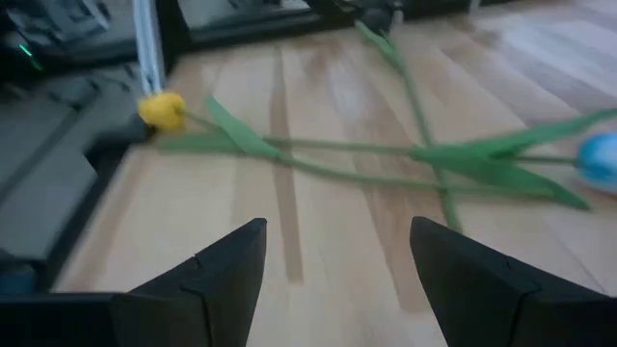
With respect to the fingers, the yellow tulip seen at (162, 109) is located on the left.
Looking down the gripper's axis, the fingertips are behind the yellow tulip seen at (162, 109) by 18.1 centimeters.
